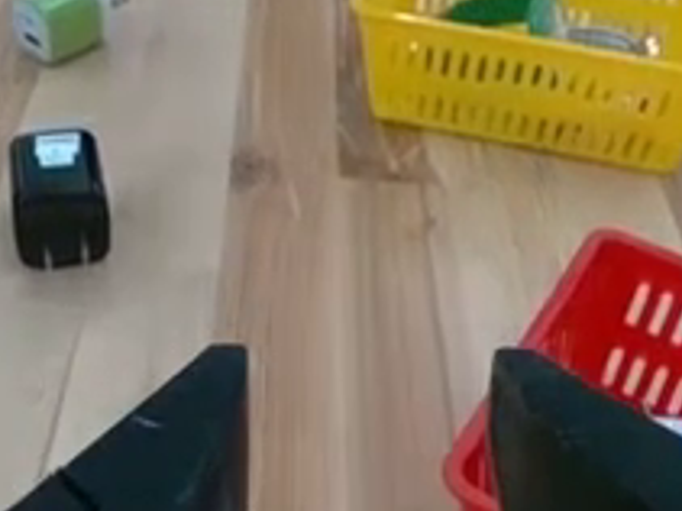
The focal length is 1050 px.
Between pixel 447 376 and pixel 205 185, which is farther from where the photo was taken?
pixel 205 185

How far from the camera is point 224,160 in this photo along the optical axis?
419mm

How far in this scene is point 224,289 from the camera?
364 millimetres

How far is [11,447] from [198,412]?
24.0 centimetres

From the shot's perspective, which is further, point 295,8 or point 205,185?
point 295,8

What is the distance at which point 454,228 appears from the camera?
15.84 inches

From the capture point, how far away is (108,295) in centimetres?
35.7

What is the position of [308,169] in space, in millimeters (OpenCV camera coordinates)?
(-14, -35, 419)

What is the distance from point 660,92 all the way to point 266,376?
189mm

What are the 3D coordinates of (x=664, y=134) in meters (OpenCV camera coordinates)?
(0.126, -0.048, 0.419)

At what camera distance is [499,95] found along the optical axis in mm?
421

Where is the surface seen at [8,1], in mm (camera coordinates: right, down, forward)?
(-162, -123, 494)

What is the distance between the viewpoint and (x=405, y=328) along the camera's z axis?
1.182 ft

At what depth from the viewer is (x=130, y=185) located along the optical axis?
0.401m

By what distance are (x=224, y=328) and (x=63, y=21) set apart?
18.0cm

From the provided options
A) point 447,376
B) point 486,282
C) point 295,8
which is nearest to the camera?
point 447,376

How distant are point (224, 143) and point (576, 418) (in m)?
0.350

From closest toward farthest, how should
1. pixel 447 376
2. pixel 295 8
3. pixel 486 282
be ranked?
pixel 447 376 → pixel 486 282 → pixel 295 8

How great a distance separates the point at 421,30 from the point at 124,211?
5.24 inches

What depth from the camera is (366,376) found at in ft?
1.123

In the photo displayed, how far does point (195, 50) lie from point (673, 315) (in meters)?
0.257

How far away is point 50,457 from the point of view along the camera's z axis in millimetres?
306
